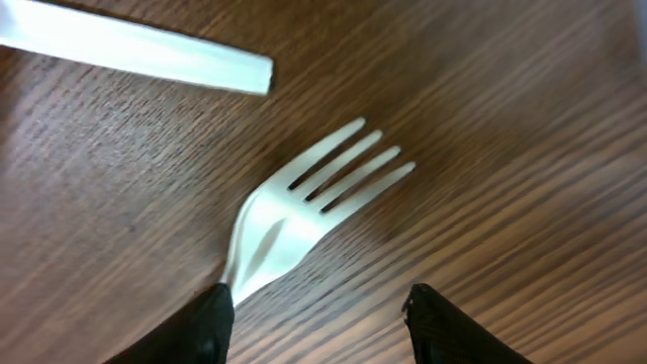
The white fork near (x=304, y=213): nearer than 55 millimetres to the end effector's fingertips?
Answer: Yes
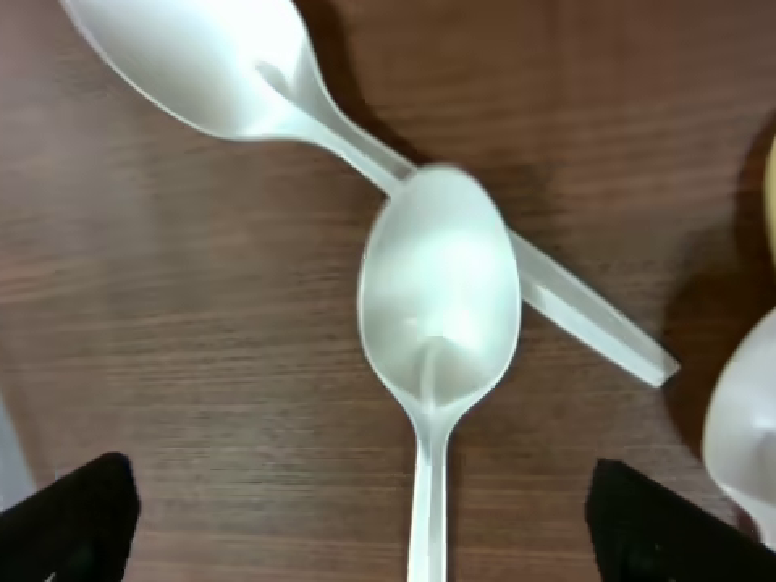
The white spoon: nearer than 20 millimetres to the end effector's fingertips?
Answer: No
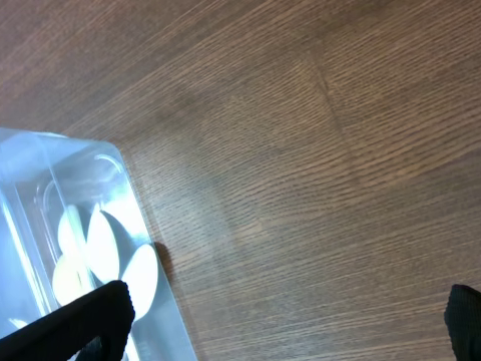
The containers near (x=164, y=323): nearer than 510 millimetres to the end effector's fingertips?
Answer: Yes
